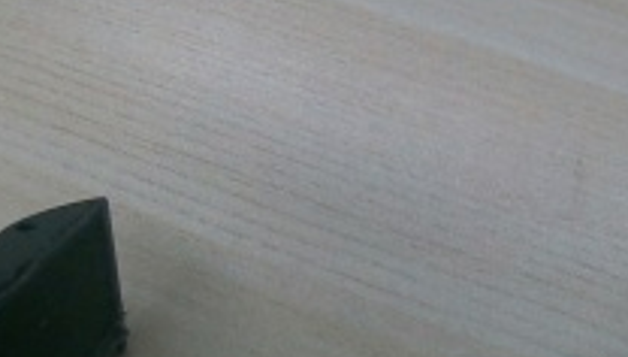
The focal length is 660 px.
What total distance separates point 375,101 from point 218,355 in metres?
0.050

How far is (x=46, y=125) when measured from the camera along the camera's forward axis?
0.120m

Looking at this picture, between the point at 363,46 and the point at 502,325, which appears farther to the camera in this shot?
the point at 363,46

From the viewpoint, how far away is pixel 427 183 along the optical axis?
10.8 cm

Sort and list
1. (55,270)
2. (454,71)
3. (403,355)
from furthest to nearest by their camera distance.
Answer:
(454,71) → (403,355) → (55,270)

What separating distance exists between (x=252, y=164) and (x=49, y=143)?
35mm

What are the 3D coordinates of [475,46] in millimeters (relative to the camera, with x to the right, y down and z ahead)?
(30, -24, 120)

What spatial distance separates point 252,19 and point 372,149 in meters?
0.036

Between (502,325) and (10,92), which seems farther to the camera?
(10,92)

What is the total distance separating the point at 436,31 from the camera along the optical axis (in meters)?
0.122

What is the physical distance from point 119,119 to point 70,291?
0.050m

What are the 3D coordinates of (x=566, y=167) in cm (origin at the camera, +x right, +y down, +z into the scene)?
(4.3, -0.2, 10.8)

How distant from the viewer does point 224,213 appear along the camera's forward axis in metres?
0.109

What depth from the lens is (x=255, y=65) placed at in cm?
12.2

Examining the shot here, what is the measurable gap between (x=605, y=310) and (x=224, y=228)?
6.1cm

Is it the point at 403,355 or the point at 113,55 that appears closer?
the point at 403,355

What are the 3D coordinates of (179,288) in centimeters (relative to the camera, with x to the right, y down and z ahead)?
(-2.0, 1.7, 10.4)

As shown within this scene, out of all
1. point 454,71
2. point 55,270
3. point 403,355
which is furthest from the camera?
point 454,71

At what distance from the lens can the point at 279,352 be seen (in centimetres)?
9.9

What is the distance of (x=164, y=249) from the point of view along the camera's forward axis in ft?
0.352

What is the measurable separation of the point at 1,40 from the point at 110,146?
0.033 metres

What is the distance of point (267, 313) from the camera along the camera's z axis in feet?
0.333

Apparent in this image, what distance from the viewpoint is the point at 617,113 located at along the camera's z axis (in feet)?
0.365
